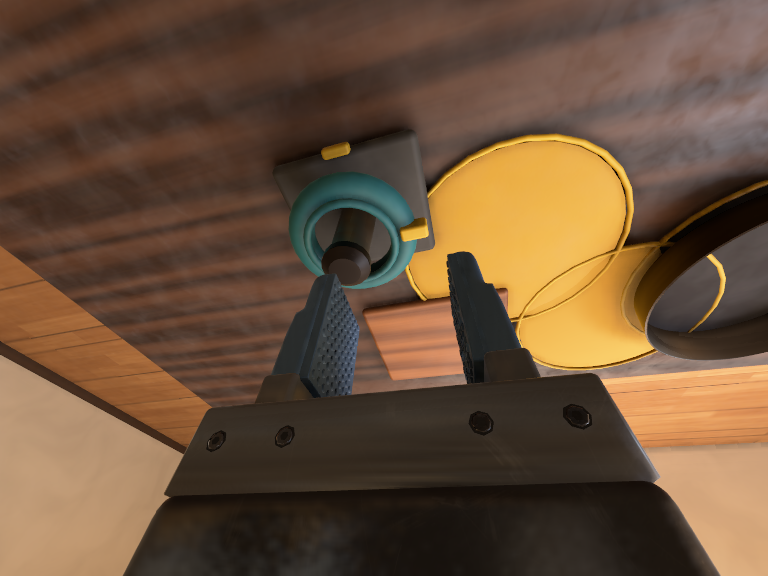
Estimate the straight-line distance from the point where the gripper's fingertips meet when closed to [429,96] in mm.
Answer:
230

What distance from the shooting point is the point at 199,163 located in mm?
314

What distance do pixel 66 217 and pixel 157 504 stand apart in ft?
11.43

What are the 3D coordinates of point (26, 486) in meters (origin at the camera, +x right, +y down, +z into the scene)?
(-2.356, 1.308, 1.856)

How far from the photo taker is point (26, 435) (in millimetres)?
1892

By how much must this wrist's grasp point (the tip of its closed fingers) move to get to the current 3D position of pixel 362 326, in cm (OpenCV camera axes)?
(-4.3, 6.2, 34.8)

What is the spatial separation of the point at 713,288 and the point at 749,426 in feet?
10.04

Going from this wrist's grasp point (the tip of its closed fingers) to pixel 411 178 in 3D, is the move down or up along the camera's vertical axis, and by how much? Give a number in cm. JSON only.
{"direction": "up", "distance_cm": 11.9}

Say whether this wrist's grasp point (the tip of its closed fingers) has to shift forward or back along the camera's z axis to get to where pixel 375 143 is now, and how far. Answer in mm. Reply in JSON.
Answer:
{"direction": "forward", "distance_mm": 147}

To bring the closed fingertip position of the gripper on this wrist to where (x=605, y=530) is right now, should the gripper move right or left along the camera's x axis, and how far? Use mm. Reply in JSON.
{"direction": "right", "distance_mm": 26}

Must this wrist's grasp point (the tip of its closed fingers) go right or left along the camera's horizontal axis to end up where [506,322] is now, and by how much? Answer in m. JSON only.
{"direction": "right", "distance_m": 0.029}

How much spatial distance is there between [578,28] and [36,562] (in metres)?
3.54

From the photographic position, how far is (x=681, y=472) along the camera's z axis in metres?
2.27

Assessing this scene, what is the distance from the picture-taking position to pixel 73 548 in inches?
79.54

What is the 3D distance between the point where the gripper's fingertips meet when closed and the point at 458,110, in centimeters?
23.2

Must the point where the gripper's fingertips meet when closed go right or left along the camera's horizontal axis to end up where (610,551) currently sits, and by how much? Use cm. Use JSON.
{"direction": "right", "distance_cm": 2.5}

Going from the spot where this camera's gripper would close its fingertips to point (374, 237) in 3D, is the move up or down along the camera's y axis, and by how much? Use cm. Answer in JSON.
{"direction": "up", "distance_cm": 6.5}

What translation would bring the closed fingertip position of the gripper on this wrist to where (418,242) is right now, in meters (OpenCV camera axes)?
(0.036, -0.059, 0.215)

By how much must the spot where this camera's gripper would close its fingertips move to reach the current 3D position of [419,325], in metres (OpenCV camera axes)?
(0.050, 0.056, 0.319)

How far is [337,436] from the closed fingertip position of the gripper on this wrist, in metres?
0.08
